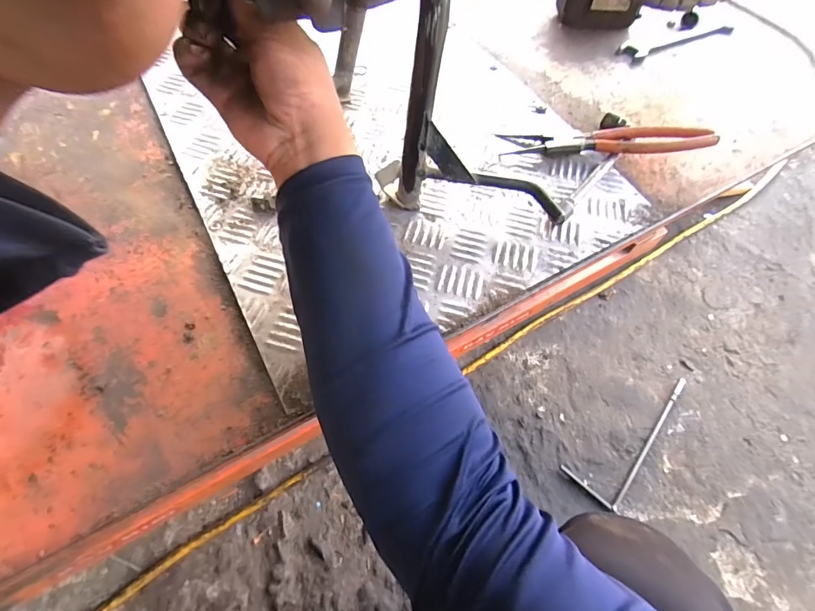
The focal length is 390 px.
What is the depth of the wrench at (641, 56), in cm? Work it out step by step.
Opposite edges: (614, 53), (733, 31)
True size across the view ≈ 16.2 cm
Size in the image = √((733 − 614)² + (53 − 31)²) = 121 px
Distance = focal length × true size / size in the image = 390 × 16.2 / 121 = 52.2 cm
